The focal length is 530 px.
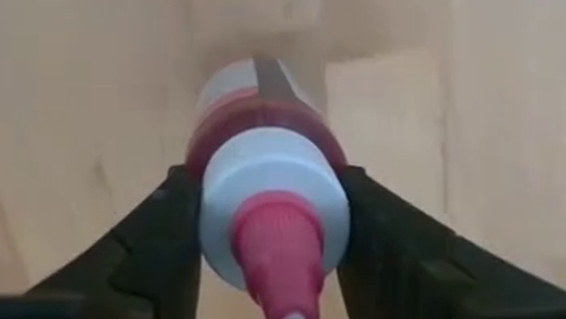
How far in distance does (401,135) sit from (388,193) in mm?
126

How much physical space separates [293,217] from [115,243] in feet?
0.096

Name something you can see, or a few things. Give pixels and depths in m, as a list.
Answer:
- pink-capped food coloring bottle (259, 206): 0.088 m

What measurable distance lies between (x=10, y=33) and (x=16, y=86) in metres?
0.021

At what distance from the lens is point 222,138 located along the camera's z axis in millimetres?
106

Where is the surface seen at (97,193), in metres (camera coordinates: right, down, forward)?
(-0.078, 0.014, 0.214)

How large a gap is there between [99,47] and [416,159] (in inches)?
5.27

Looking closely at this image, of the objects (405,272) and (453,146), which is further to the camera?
(453,146)

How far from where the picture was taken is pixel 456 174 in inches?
8.93

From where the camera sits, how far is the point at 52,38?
0.184 meters

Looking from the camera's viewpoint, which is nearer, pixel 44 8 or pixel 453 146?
pixel 44 8

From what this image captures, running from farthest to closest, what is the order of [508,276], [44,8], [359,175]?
[44,8]
[359,175]
[508,276]

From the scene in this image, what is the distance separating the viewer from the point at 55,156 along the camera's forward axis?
205mm

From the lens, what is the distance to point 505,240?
0.244m

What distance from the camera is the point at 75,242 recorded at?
223 millimetres

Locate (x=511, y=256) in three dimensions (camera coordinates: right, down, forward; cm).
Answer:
(10.0, 4.2, 24.9)

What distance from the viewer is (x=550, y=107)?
0.696 feet

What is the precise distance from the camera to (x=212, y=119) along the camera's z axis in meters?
0.114
